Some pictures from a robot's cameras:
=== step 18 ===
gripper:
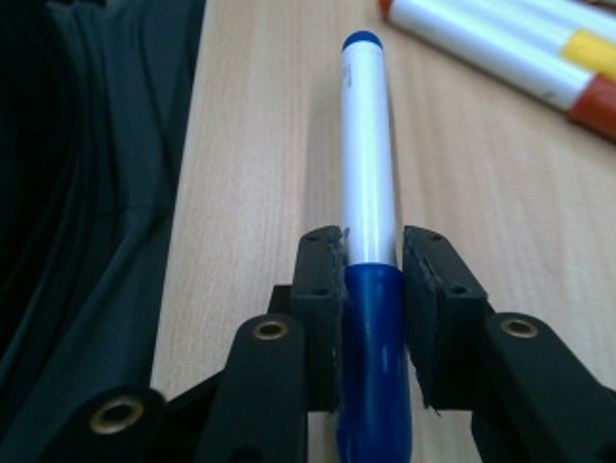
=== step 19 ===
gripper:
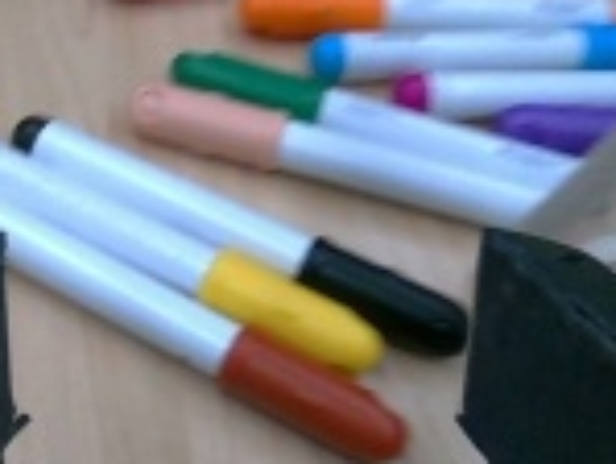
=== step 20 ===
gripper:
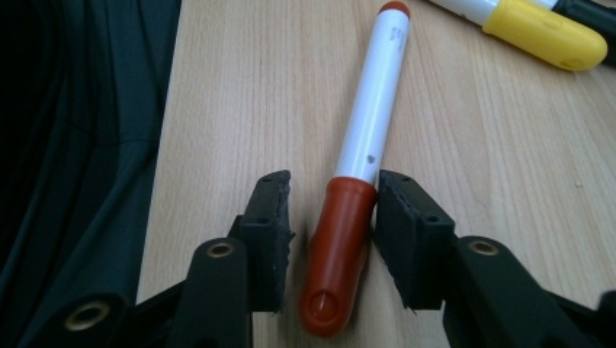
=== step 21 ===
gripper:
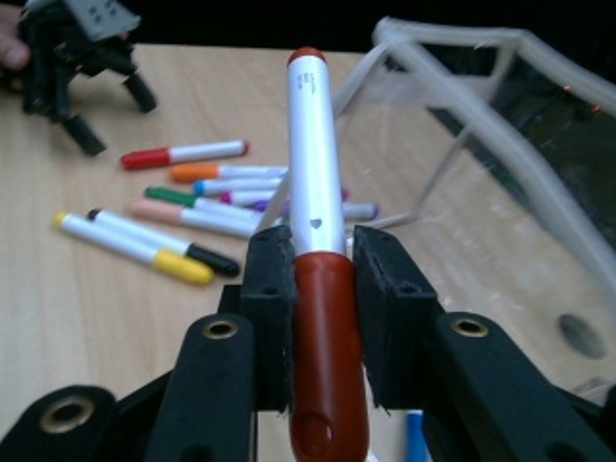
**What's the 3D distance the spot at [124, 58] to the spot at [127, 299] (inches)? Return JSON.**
{"estimate_in": 10.4}

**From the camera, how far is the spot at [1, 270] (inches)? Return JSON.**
{"estimate_in": 11.7}

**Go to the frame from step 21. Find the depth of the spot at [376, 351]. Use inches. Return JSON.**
{"estimate_in": 3.2}

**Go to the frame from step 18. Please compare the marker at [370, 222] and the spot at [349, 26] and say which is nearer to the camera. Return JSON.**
{"estimate": "marker at [370, 222]"}

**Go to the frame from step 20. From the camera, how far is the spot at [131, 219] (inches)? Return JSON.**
{"estimate_in": 7.3}

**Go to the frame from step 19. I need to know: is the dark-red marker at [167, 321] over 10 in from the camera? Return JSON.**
{"estimate": false}

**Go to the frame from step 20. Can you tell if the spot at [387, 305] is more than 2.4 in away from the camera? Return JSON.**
{"estimate": true}

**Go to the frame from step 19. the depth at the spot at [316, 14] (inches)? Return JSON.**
{"estimate_in": 11.6}

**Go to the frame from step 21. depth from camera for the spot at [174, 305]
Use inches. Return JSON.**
{"estimate_in": 12.6}

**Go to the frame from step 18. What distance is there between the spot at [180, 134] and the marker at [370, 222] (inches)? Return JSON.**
{"estimate_in": 7.2}

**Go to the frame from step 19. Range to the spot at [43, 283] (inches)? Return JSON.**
{"estimate_in": 9.2}

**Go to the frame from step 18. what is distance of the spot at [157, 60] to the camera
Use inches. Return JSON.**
{"estimate_in": 10.7}

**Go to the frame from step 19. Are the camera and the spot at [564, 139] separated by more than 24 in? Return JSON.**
{"estimate": false}

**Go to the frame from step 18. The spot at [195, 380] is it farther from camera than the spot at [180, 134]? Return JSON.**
{"estimate": false}

